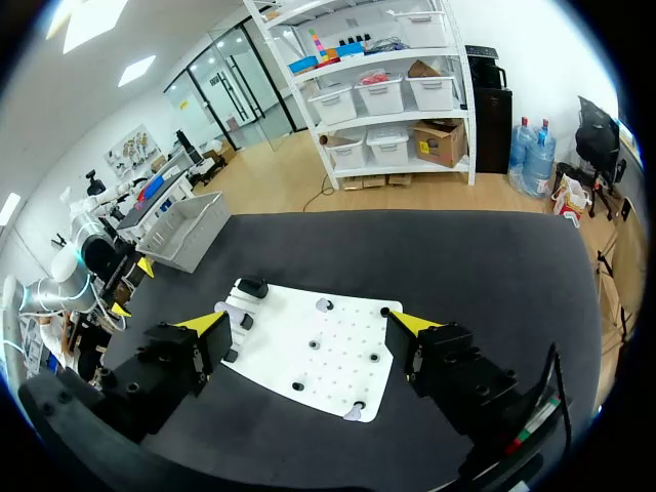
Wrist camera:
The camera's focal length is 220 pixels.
Which object lies further away from the lens, the board at [278, 350] or point [352, 132]?
=> Point [352, 132]
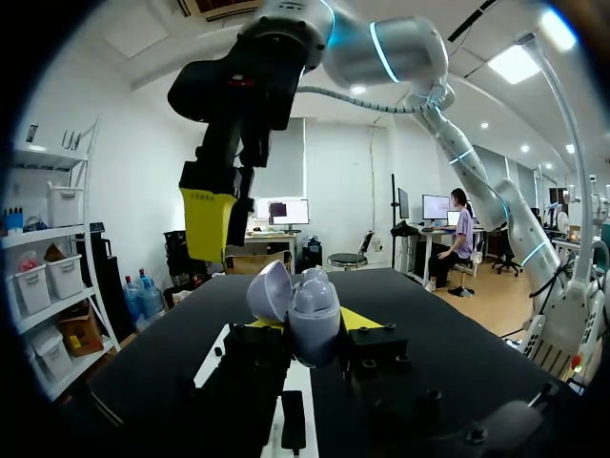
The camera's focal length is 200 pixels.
Which object lies further away from the lens, point [447, 197] or point [203, 278]?
=> Point [447, 197]
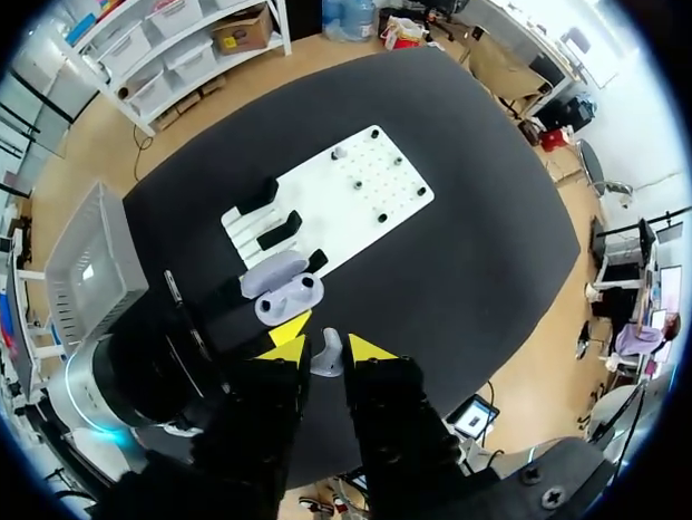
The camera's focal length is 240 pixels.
Which object lies further away from the lens, point [163, 229] or the open case at [284, 287]?
=> Point [163, 229]
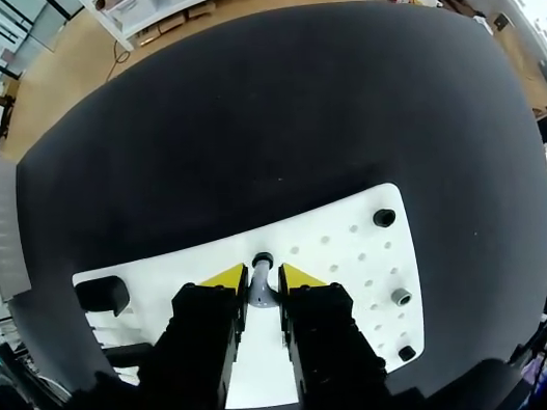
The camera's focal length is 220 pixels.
Which object lies further away from the lens, point [390, 17] or the grey earbud at [261, 269]?
=> Point [390, 17]
